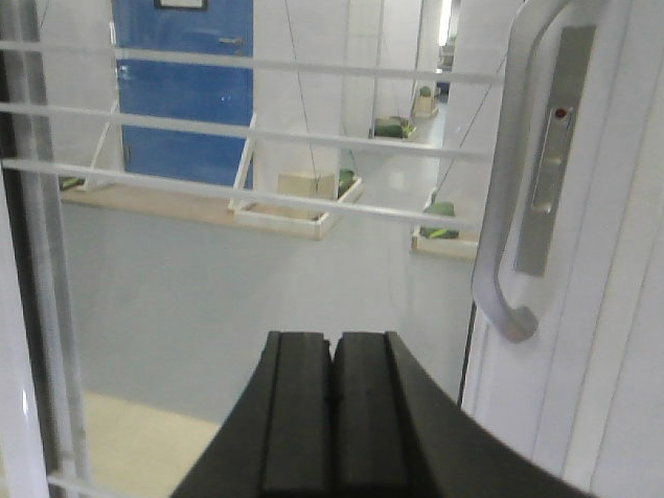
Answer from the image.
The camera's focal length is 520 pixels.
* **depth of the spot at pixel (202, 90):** 54 cm.
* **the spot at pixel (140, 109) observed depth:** 57 cm.
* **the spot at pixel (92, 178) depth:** 62 cm.
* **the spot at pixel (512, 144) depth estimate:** 43 cm.
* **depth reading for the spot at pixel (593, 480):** 55 cm.
